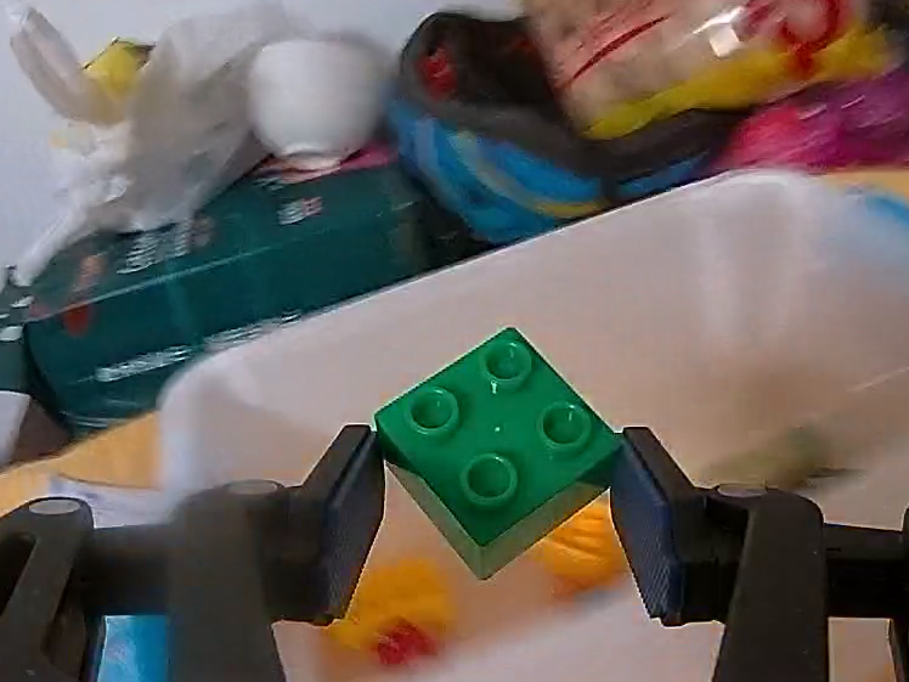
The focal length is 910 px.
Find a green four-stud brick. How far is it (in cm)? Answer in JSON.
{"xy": [496, 449], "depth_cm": 14.9}
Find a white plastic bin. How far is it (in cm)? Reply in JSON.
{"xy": [738, 280], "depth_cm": 37.9}
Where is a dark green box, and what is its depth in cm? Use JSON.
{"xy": [229, 280], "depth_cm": 52.2}
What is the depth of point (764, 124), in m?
0.546
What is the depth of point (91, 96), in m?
0.471
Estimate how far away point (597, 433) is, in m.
0.149
